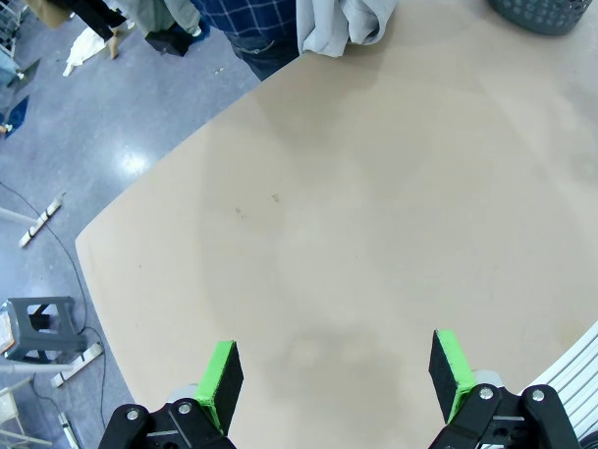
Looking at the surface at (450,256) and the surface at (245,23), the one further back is the surface at (245,23).
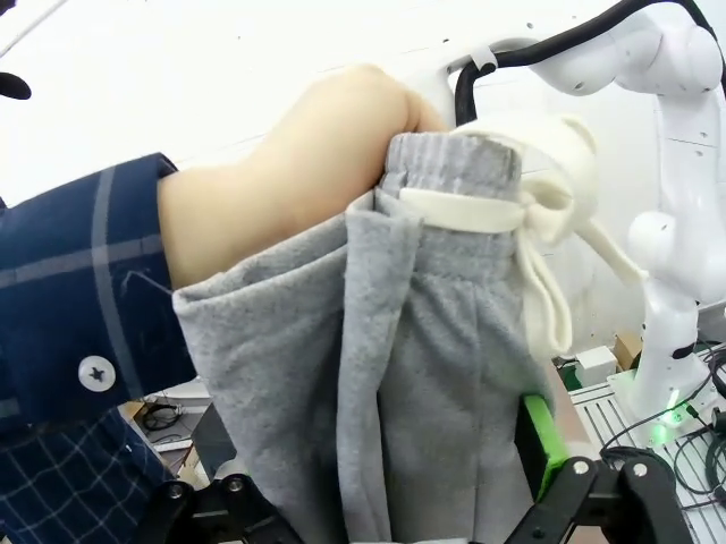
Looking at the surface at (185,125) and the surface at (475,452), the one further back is the surface at (185,125).
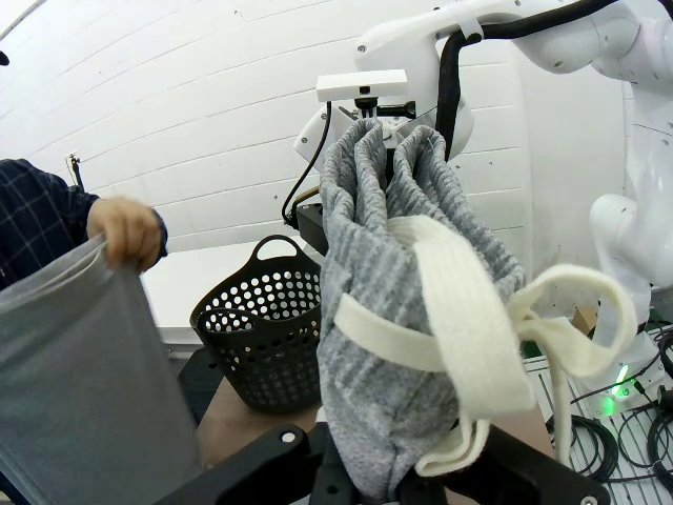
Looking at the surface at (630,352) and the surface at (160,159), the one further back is the surface at (160,159).
